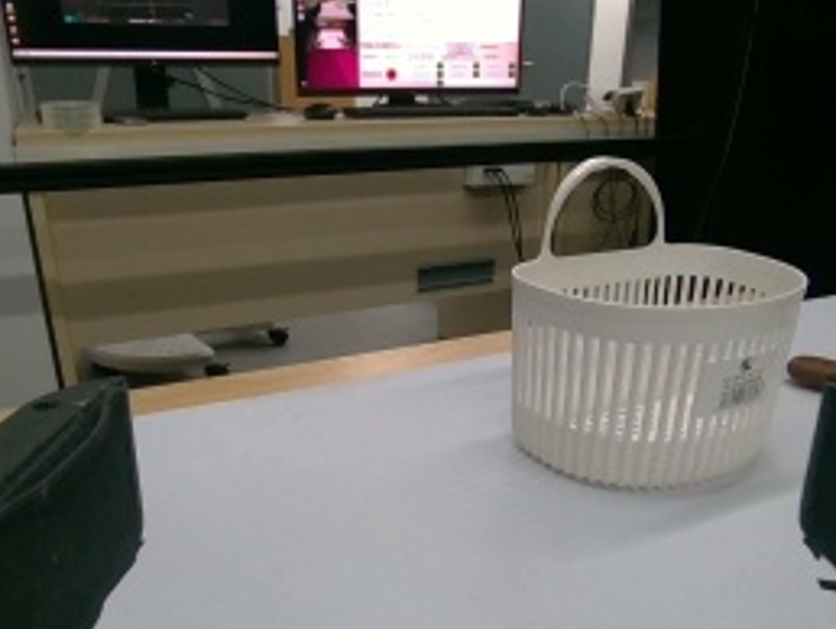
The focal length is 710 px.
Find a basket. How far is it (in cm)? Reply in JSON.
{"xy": [652, 325], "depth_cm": 32.5}
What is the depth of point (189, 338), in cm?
202.3
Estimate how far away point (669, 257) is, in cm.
44.3
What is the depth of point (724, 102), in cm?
137.0
